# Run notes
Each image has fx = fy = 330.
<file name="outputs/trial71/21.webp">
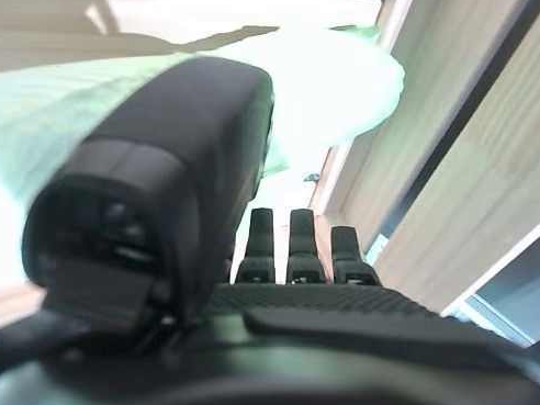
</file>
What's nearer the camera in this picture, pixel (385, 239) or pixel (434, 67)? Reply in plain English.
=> In the comparison between pixel (385, 239) and pixel (434, 67), the closer to the camera is pixel (434, 67).
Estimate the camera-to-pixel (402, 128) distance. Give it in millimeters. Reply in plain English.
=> In camera coordinates, pixel (402, 128) has a depth of 219 millimetres.
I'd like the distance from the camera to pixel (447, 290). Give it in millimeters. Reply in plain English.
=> Seen from the camera, pixel (447, 290) lies at a depth of 208 millimetres.
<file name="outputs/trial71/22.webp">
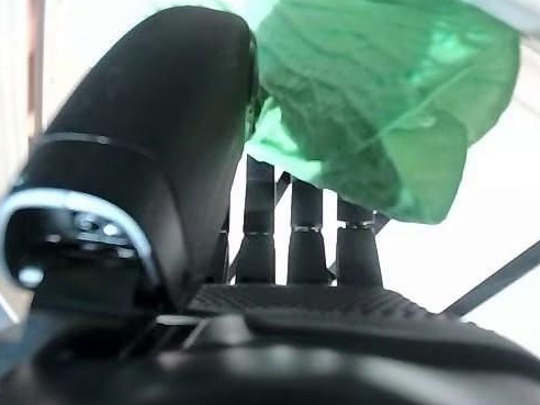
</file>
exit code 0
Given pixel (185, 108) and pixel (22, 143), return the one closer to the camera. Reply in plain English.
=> For pixel (185, 108) versus pixel (22, 143), closer to the camera is pixel (185, 108).
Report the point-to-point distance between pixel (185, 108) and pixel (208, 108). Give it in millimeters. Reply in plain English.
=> Measured in 3D, the distance from pixel (185, 108) to pixel (208, 108) is 6 millimetres.
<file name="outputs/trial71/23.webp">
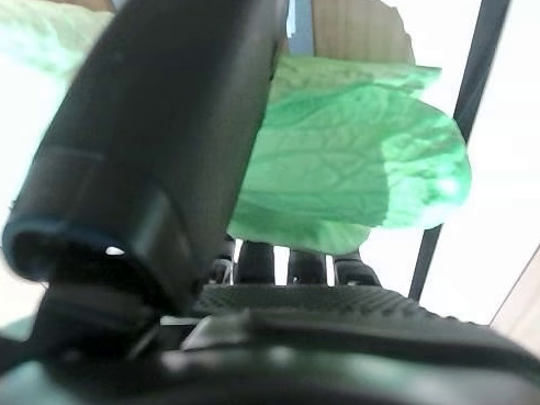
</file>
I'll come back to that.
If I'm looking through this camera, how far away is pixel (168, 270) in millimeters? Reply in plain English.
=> The distance from the camera to pixel (168, 270) is 55 millimetres.
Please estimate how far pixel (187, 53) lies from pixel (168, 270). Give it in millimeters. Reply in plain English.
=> Between pixel (187, 53) and pixel (168, 270), the distance is 42 millimetres.
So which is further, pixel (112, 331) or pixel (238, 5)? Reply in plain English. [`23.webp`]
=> Of pixel (112, 331) and pixel (238, 5), the camera is farther from pixel (238, 5).
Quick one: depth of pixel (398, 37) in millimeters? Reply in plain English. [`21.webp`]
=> Pixel (398, 37) lies at roughly 195 millimetres from the camera.
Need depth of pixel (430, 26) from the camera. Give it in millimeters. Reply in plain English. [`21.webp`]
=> Along the camera's viewing axis, pixel (430, 26) is 187 millimetres out.
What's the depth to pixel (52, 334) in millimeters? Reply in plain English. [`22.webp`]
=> From where the picture was taken, pixel (52, 334) is about 51 millimetres away.
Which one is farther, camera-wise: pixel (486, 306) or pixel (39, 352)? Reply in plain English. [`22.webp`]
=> Of pixel (486, 306) and pixel (39, 352), the one sitting further away is pixel (486, 306).
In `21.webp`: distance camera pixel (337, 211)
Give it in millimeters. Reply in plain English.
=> The estimated depth of pixel (337, 211) from the camera is 286 millimetres.
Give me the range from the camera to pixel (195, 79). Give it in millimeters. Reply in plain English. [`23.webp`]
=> The distance from the camera to pixel (195, 79) is 63 millimetres.
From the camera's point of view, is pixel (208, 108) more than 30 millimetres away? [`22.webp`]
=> Yep
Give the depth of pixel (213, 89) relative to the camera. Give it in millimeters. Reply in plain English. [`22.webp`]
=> The z-distance from the camera to pixel (213, 89) is 70 millimetres.
